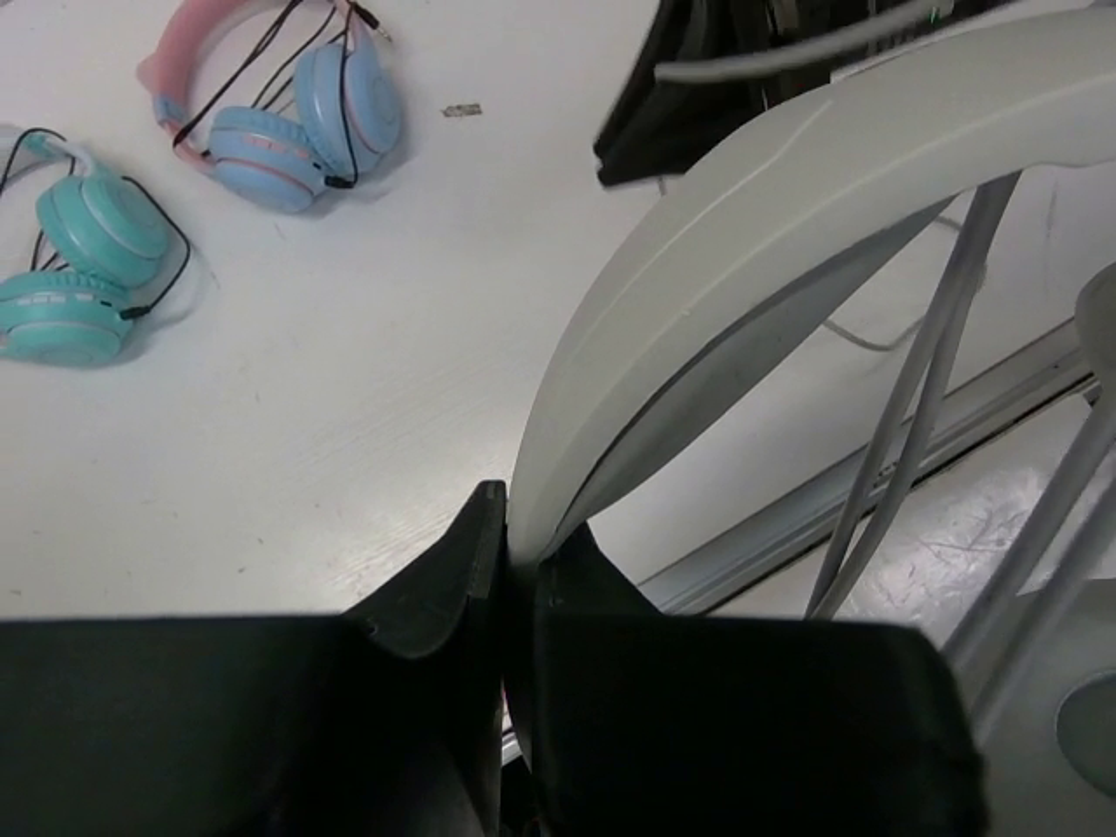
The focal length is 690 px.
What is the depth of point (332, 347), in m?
0.528
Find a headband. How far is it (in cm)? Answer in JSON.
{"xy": [164, 70], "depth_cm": 53.5}
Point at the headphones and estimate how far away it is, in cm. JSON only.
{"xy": [67, 313], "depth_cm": 47.6}
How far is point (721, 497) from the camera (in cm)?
49.4
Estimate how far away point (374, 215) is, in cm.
53.7
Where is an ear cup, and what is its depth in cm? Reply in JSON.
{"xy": [265, 157], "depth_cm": 47.4}
